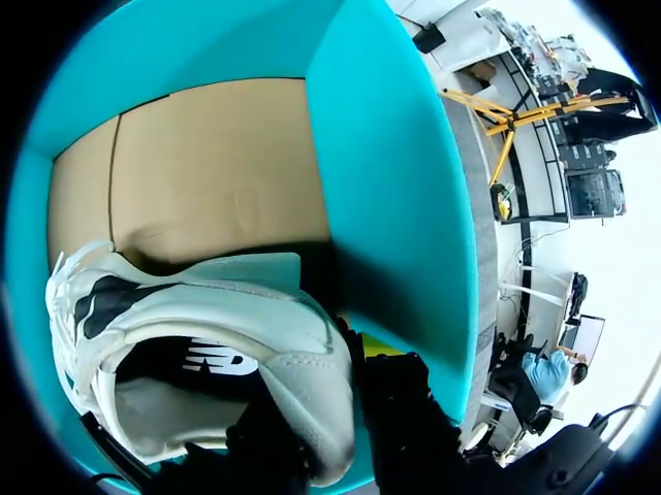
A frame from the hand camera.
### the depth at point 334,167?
15.8cm

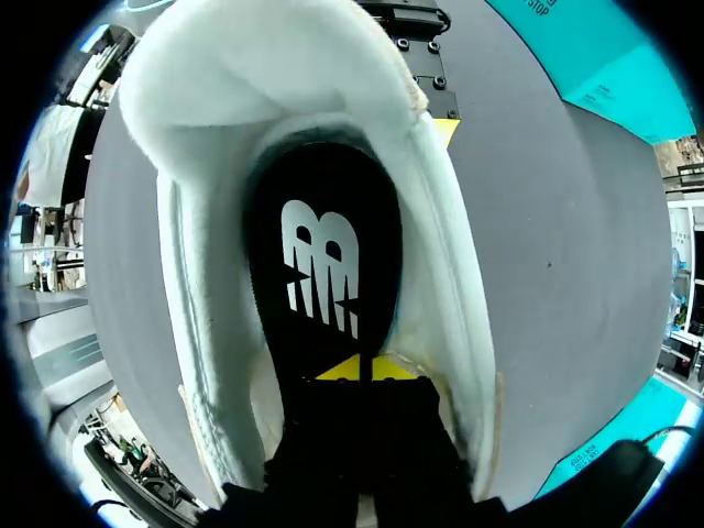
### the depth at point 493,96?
11.3cm

